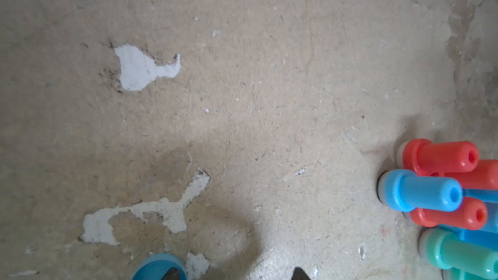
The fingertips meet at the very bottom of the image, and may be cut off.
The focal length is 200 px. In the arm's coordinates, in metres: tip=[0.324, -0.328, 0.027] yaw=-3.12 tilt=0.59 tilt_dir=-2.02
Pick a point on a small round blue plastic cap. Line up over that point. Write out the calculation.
Small round blue plastic cap: pixel (152, 269)
Where the gripper would land: (230, 267)
Offset right in the image ~ -0.039 m
Offset up in the image ~ 0.006 m
Image right, in the arm's axes = (cos(yaw), sin(yaw)) = (cos(-3.12), sin(-3.12)) = (-1.000, -0.022)
Image up, in the arm's axes = (-sin(yaw), cos(yaw)) = (0.022, -1.000)
Move = offset right * image right + offset up * image up = -0.039 * (-1.000, -0.022) + 0.006 * (0.022, -1.000) = (0.039, -0.005) m
New position = tip + move = (0.324, -0.328) + (0.039, -0.005) = (0.363, -0.333) m
Length of the move = sqrt(0.039**2 + (-0.005)**2) = 0.039 m
Lined up before moving (within 0.02 m)? 0.039 >= 0.02, so no
